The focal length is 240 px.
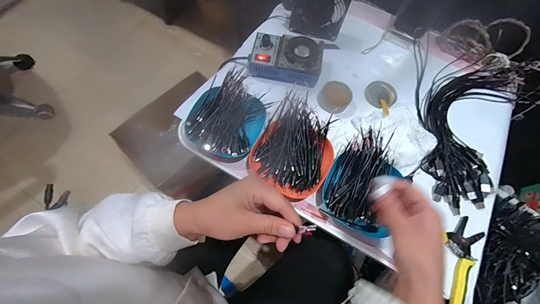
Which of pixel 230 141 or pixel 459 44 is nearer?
pixel 230 141

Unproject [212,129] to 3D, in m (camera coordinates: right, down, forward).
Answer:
(-0.107, -0.042, 0.443)

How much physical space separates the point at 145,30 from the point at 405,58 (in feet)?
3.968

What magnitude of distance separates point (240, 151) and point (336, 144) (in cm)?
19.2

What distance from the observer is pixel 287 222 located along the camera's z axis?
25.8 centimetres

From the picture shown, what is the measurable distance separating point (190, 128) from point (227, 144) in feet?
0.251

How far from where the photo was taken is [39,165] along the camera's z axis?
0.925 meters

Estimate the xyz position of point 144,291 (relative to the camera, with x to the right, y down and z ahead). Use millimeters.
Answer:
(-138, 152, 259)

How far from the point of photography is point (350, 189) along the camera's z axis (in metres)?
0.414

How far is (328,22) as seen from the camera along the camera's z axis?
0.552m

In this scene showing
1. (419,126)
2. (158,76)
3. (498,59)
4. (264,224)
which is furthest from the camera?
(158,76)

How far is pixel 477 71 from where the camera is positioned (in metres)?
0.560

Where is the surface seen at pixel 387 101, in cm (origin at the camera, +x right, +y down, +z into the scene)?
(25.7, -11.0, 51.7)

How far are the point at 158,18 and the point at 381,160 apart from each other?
4.140 feet

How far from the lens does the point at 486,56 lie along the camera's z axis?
554 mm

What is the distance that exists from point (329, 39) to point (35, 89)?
1.231m

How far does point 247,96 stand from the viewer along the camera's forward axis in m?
0.468

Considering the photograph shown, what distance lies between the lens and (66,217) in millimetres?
291

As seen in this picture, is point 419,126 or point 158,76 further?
point 158,76

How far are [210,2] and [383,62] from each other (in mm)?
867

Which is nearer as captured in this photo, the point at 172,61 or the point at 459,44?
the point at 459,44

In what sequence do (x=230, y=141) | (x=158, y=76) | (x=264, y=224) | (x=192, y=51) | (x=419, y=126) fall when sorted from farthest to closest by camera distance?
(x=158, y=76) > (x=192, y=51) > (x=419, y=126) > (x=230, y=141) > (x=264, y=224)

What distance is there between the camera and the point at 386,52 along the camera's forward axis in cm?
58.3
